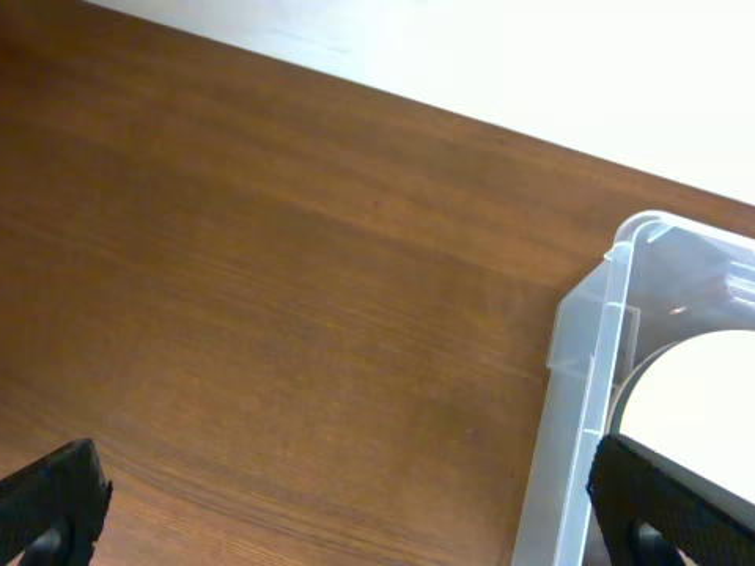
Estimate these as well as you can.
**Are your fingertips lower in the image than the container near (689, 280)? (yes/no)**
Yes.

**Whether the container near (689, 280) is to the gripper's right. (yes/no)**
Yes.

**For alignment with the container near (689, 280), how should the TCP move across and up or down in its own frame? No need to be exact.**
251 mm to the right; 92 mm down.

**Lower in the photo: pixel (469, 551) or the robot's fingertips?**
Pixel (469, 551).

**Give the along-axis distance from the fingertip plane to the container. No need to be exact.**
Approx. 272 mm.

